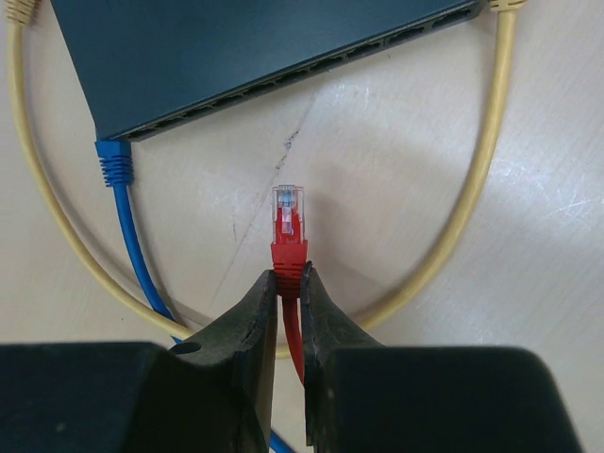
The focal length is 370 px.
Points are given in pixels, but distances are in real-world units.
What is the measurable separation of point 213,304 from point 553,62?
0.181m

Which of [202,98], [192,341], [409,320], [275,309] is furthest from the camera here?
[409,320]

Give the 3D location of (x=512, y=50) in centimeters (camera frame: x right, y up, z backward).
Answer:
(7.7, 6.6, -13.6)

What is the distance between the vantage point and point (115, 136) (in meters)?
0.157

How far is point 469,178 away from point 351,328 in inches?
3.85

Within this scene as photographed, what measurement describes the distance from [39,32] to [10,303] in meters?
0.151

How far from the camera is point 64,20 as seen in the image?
0.149m

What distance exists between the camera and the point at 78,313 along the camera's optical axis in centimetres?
20.9

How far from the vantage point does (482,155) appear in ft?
0.485

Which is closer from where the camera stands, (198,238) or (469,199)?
(469,199)

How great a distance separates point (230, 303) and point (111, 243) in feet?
0.234

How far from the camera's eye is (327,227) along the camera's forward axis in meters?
0.171

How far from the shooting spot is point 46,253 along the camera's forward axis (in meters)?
0.205

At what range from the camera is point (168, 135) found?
177 millimetres

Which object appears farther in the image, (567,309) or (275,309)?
(567,309)

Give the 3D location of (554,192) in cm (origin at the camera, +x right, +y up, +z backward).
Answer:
(10.2, 1.5, -15.0)

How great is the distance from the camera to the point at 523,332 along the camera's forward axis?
164 mm
